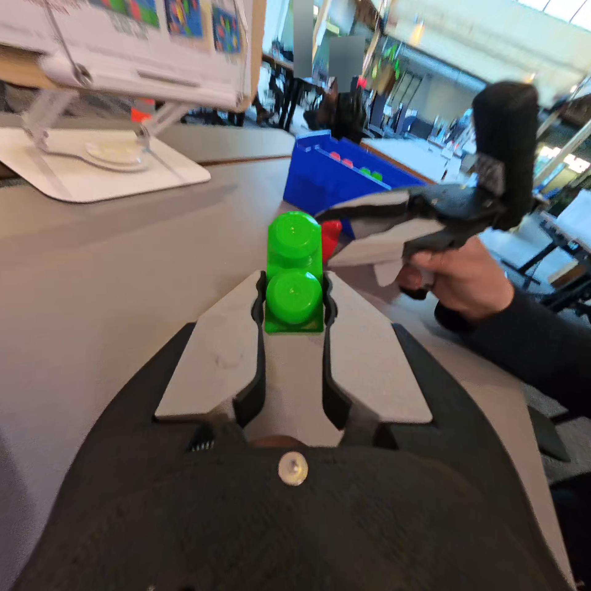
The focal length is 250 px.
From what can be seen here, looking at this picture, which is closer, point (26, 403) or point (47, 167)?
point (26, 403)

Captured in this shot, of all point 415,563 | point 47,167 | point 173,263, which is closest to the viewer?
point 415,563

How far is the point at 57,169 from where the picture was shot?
28.5 centimetres

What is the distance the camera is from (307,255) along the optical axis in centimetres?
12.7

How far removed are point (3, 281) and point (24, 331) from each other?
2.02 inches

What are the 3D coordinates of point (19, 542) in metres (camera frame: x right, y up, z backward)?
(-0.121, -0.108, -0.109)

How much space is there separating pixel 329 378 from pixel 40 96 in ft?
1.26

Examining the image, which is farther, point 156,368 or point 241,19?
point 241,19

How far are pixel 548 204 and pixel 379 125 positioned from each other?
3.92 m

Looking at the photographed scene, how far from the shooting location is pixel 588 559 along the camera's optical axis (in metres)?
0.26

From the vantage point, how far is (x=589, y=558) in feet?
0.86

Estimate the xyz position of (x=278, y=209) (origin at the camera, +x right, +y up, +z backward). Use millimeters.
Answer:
(-29, 148, -427)

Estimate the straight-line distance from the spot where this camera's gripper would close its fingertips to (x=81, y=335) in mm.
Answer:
160

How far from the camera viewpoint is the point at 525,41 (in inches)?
181.49

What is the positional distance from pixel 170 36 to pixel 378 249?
285 mm

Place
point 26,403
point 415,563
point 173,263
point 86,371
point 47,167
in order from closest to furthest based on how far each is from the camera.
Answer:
1. point 415,563
2. point 26,403
3. point 86,371
4. point 173,263
5. point 47,167

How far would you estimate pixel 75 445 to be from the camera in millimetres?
136

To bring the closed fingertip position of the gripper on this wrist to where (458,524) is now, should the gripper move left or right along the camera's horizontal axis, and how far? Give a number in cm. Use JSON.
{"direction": "right", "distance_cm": 2.8}

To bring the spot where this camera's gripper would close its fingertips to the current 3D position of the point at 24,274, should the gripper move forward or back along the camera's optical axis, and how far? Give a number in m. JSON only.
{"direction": "forward", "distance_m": 0.038}

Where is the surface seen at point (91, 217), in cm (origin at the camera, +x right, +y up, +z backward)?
(-21.2, 8.2, -25.9)

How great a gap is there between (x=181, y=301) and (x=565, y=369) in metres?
0.47

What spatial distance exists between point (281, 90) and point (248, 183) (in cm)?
477.7

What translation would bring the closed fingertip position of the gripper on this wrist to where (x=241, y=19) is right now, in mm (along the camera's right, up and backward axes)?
(-63, 307, -137)

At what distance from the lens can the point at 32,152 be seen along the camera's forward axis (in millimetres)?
289

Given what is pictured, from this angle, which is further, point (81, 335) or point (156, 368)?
point (81, 335)

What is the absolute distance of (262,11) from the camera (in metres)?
0.32

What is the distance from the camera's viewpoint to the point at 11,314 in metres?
0.17
